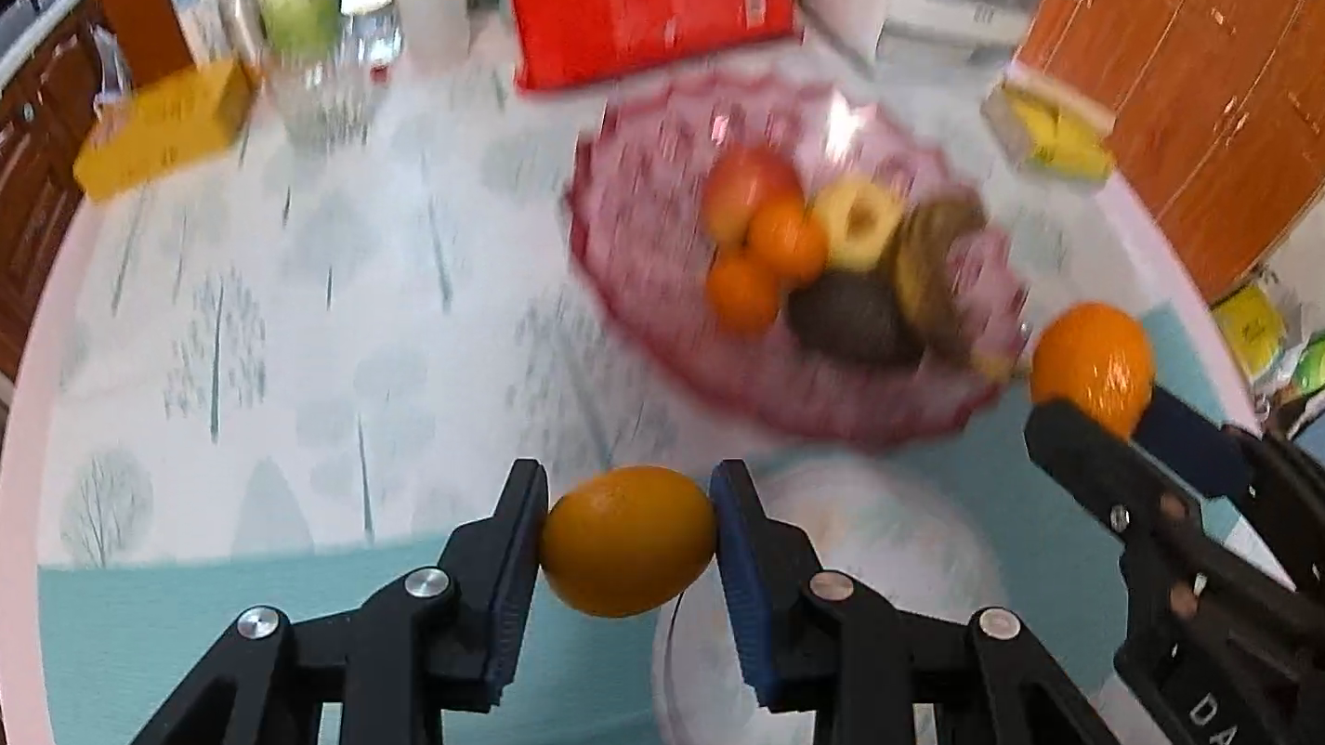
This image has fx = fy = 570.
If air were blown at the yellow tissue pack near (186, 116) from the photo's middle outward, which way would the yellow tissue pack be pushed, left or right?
Left.
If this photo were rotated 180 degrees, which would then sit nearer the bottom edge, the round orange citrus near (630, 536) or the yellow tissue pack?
The yellow tissue pack.
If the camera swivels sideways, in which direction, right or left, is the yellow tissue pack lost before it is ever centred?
Right.
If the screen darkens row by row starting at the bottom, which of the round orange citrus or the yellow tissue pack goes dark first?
The round orange citrus.
